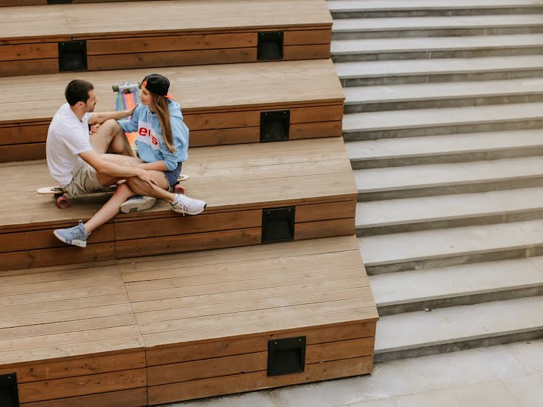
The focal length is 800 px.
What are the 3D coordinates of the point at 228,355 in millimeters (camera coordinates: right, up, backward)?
(-228, -802, -4238)

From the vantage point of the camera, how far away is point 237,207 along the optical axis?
4.66 meters

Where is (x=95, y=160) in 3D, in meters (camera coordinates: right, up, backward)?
(-0.94, 0.23, -4.29)

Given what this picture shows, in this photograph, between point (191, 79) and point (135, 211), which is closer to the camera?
point (135, 211)

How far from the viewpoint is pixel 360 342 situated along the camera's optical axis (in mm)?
4454

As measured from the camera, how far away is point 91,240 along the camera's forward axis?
4.49 m

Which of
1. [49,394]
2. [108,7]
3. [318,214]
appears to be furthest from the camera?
[108,7]

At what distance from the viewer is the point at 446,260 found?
5089 millimetres

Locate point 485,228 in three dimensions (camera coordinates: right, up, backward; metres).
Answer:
(1.43, -0.17, -5.31)

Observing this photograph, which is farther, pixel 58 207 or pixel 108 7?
pixel 108 7

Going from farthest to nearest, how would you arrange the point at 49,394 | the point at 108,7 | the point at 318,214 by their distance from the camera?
the point at 108,7, the point at 318,214, the point at 49,394

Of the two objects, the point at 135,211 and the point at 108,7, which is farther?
the point at 108,7

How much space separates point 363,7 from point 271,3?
847 mm

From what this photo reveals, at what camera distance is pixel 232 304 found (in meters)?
4.36

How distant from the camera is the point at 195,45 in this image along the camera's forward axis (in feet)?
18.2

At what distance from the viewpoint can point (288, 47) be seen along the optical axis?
574cm

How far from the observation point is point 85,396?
410cm

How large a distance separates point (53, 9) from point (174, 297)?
248 cm

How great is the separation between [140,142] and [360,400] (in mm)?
1895

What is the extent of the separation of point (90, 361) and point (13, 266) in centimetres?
81

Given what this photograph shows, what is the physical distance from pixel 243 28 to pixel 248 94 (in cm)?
58

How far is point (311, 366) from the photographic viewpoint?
14.5ft

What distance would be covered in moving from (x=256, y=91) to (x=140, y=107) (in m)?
1.03
